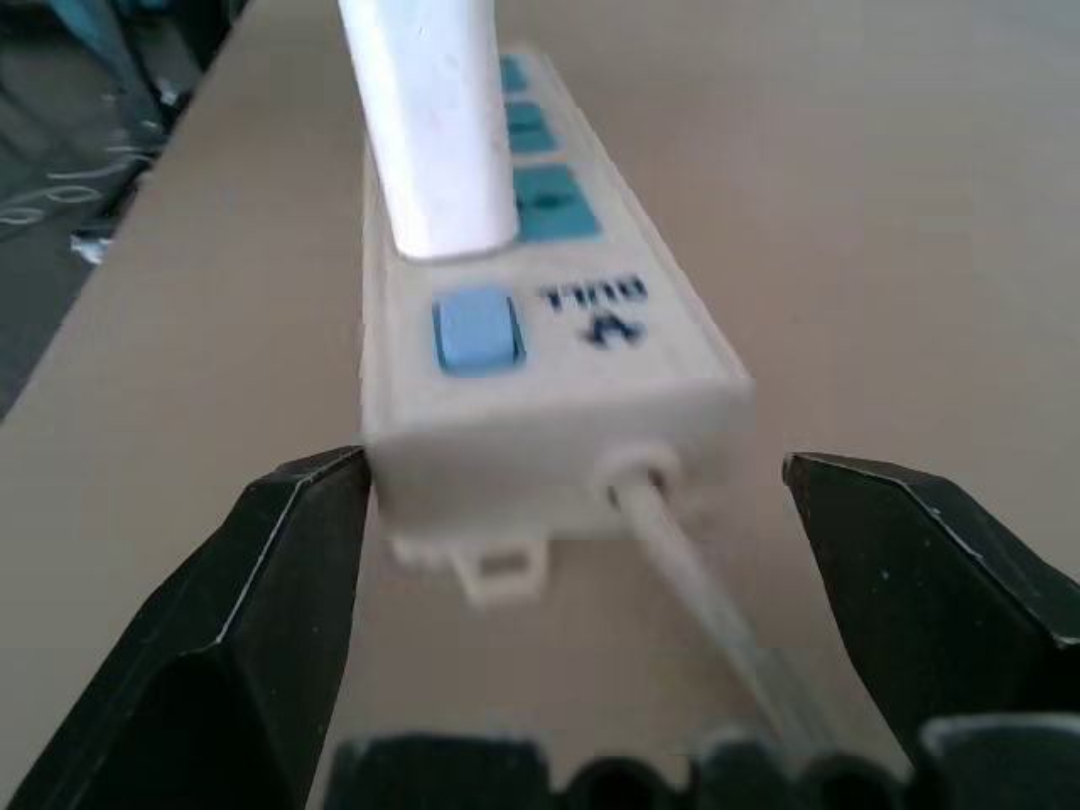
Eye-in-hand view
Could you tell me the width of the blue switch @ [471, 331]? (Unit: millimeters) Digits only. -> 14
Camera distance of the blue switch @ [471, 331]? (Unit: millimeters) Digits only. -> 102
